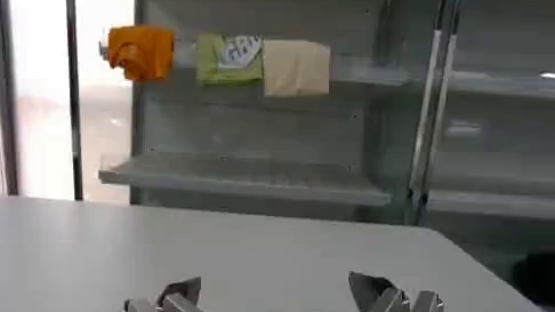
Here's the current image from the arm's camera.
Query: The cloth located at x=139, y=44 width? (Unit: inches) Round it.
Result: 7 inches
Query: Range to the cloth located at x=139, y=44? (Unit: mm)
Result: 1059 millimetres
